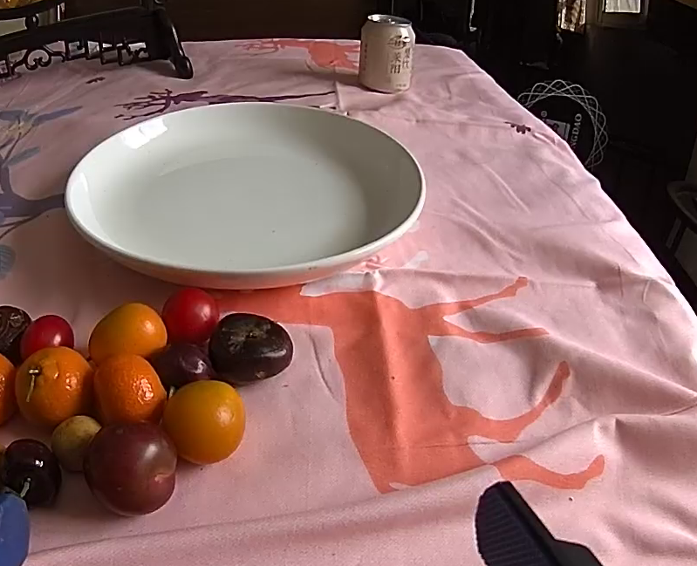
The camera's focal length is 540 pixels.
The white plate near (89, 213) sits 32.9 cm from the camera.
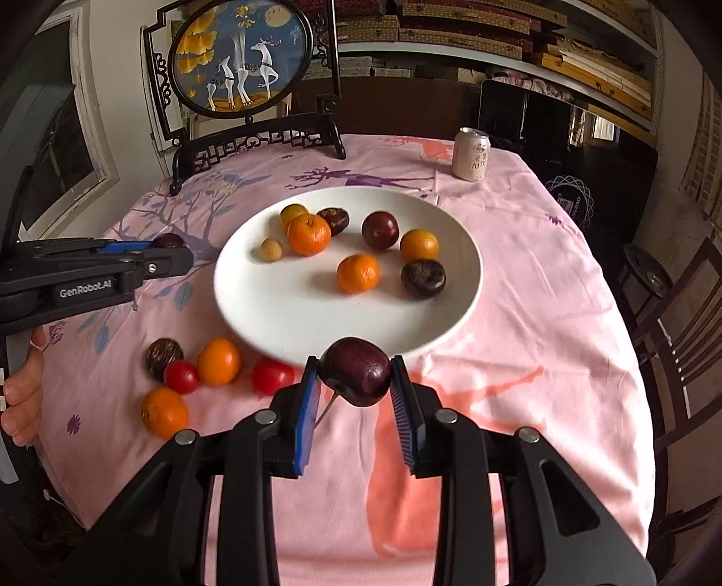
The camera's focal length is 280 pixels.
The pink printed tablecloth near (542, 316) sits 22.4 cm from the camera.
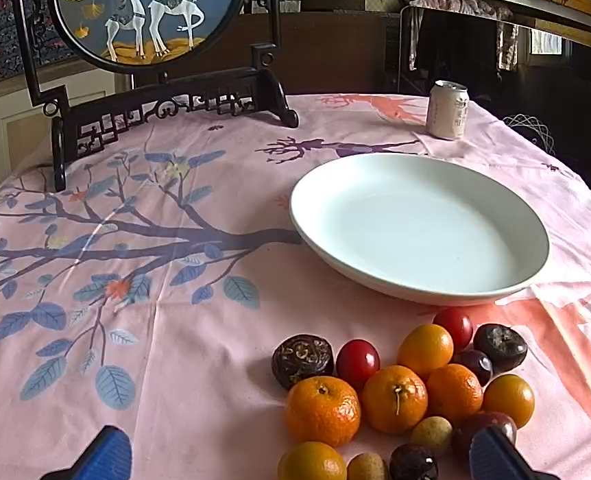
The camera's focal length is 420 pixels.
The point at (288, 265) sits 36.7 cm from the camera.
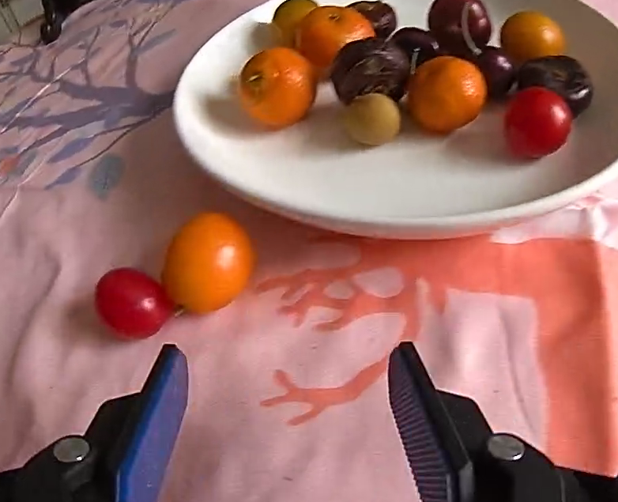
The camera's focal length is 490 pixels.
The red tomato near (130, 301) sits 17.7 cm from the camera.
